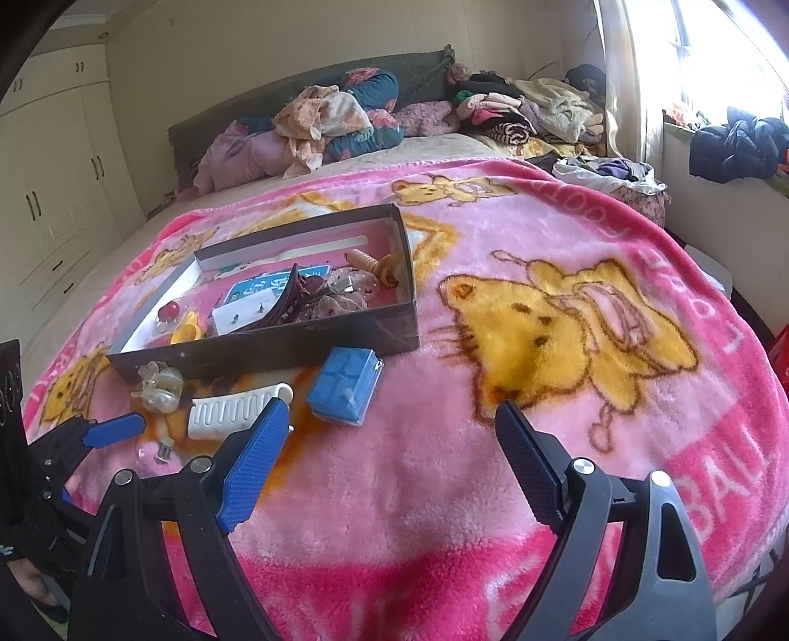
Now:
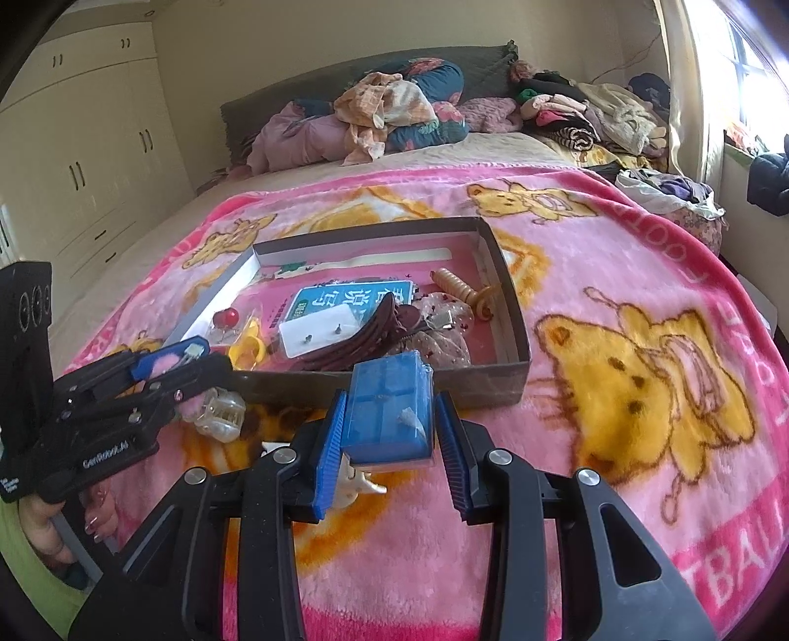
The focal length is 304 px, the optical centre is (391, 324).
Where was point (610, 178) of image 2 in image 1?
[546, 167]
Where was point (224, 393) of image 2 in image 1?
[165, 368]
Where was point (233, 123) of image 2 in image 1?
[181, 145]
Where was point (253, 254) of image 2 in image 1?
[194, 260]
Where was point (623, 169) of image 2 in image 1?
[560, 158]
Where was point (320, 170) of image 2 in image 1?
[262, 185]
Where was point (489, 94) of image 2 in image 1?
[426, 99]
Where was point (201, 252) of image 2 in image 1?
[152, 269]
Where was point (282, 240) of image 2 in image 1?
[219, 245]
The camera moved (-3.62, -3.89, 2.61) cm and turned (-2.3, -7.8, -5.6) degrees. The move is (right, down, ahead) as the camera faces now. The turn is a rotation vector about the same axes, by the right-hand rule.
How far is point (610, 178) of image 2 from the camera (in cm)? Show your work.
Match in image 1: (546, 167)
Lens distortion: too large to triangulate
Depth ~ 103.9 cm
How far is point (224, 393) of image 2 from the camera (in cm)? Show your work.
Match in image 1: (165, 368)
Lens distortion: too large to triangulate
Depth ~ 18.9 cm
